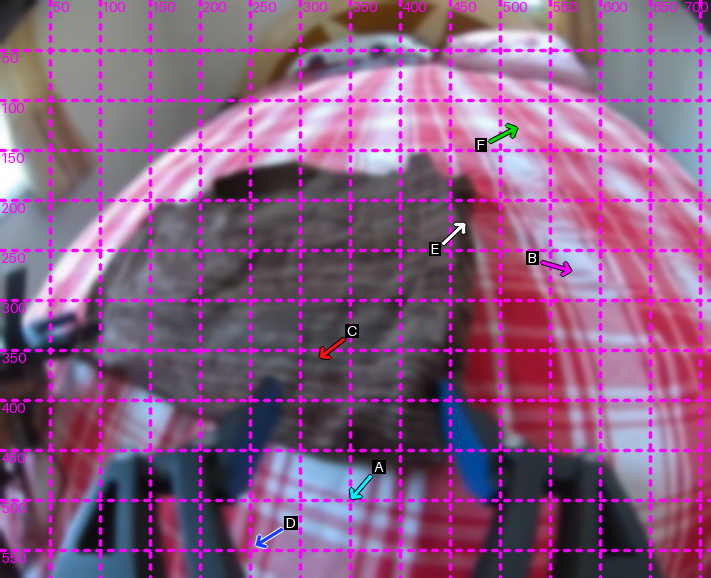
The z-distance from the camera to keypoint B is 0.17 m.
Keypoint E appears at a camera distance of 0.20 m.
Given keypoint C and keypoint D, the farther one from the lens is keypoint C.
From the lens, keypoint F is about 0.37 m away.
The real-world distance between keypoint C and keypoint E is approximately 0.13 m.
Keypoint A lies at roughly 0.11 m from the camera.
